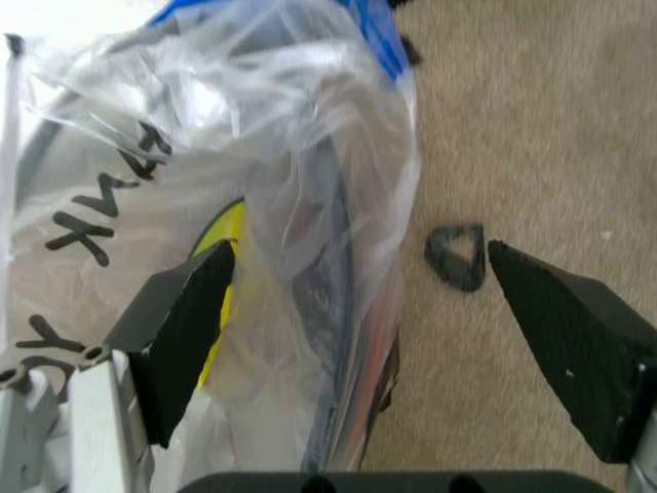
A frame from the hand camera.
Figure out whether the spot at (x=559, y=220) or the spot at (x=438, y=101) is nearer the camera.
the spot at (x=559, y=220)
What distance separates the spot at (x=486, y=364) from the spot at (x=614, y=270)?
approx. 5.3 inches
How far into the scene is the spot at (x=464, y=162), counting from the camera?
approx. 15.2 inches
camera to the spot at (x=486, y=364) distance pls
approx. 13.0 inches
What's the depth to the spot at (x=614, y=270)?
approx. 12.3 inches
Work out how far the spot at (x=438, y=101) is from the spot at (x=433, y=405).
approx. 10.6 inches
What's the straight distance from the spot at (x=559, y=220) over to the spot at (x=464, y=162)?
approx. 4.2 inches
